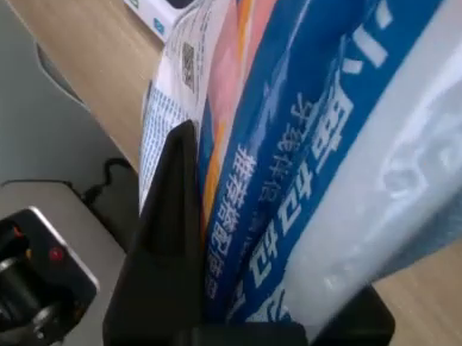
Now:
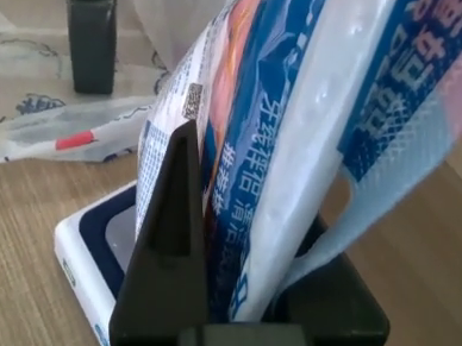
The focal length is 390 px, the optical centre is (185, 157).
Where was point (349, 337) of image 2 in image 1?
on the gripper
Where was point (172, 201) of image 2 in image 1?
on the gripper
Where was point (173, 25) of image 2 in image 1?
out of view
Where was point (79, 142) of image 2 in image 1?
out of view
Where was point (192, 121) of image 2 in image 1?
on the gripper
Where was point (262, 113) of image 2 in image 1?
on the gripper
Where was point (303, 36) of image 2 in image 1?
on the gripper
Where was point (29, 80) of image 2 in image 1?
out of view
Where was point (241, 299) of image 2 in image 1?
on the gripper
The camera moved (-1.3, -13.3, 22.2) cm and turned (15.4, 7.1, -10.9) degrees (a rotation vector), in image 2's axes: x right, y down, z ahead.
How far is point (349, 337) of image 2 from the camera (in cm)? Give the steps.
Match in image 1: it moves with the camera, so can't triangulate
Estimated depth ≈ 6.9 cm
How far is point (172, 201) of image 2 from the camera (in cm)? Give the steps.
Match in image 1: it moves with the camera, so can't triangulate
Estimated depth ≈ 8.9 cm
